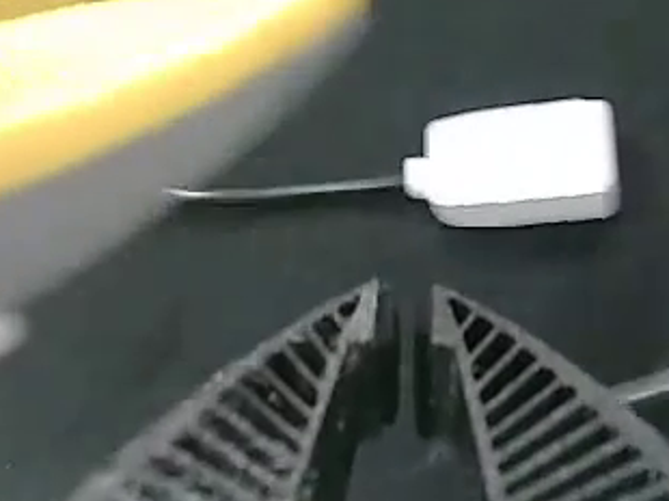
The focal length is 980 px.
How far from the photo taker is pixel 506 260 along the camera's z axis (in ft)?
0.893

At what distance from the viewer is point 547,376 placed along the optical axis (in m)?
0.108

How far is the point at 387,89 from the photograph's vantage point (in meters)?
0.303

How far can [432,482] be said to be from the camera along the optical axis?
0.261 metres

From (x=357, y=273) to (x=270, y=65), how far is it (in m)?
0.167

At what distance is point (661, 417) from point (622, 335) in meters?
0.023

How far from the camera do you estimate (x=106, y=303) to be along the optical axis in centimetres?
30.9

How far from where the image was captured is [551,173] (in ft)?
0.842

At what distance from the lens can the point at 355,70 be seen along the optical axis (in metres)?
0.308

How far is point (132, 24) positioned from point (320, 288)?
0.180 m

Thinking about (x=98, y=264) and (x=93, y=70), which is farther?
(x=98, y=264)

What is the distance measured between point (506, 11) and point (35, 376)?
7.04 inches

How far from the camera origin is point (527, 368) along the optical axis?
112 millimetres

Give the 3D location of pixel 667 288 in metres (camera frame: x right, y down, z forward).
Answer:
(0.088, 0.010, 0.255)

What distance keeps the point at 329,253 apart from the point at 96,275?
75mm

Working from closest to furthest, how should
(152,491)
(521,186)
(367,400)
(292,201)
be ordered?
(152,491), (367,400), (521,186), (292,201)

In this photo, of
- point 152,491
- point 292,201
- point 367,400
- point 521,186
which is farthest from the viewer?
point 292,201

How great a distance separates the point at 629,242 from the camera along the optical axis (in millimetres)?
262

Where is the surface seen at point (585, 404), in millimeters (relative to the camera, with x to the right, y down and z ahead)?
(26, 16, 101)

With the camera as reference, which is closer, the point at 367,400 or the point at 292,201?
the point at 367,400

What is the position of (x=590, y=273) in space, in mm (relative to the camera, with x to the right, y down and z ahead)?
(69, 7, 263)

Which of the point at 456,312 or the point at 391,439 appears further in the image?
the point at 391,439

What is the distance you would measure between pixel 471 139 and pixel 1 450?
0.532ft
